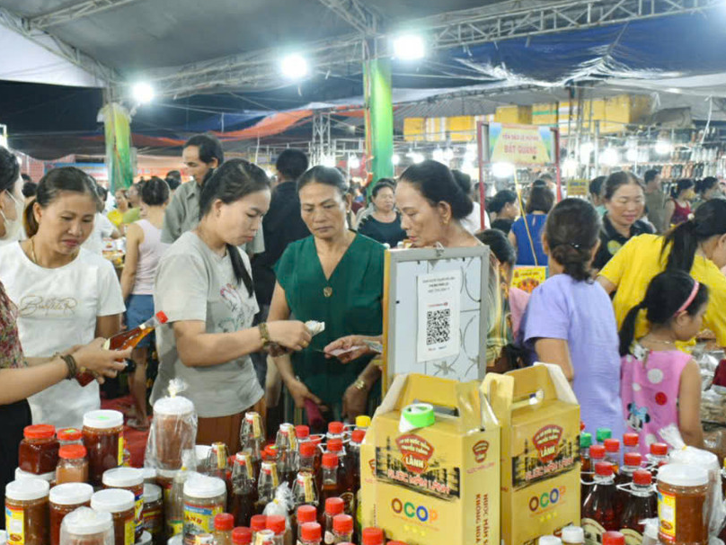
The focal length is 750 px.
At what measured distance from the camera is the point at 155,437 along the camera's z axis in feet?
5.89

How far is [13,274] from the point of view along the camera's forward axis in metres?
2.36

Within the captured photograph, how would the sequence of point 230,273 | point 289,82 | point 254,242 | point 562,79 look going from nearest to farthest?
point 230,273
point 254,242
point 562,79
point 289,82

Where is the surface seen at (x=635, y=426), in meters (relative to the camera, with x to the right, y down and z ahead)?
(0.99, 0.56, 2.73)

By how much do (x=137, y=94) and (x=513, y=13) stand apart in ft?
23.1

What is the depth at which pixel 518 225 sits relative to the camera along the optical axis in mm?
5901

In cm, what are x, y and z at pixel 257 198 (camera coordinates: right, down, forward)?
(-34, -24, 246)

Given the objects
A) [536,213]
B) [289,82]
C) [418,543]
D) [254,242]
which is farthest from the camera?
[289,82]

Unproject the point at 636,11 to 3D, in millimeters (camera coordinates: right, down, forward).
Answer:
(3049, -2910, 8377)

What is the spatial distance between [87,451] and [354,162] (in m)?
16.8

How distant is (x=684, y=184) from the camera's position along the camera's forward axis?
964 centimetres

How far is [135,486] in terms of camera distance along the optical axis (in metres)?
1.51

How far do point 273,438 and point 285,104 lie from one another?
11.0m

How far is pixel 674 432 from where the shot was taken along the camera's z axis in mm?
2537

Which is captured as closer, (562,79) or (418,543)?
(418,543)

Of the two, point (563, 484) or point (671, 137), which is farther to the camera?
point (671, 137)

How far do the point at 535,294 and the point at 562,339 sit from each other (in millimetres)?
188

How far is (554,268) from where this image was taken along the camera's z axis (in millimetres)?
2931

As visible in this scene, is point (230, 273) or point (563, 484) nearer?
point (563, 484)

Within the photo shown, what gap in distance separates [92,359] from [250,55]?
1058 centimetres

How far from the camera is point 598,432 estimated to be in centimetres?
190

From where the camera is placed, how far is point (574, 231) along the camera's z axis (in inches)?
105

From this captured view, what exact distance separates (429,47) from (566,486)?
29.2ft
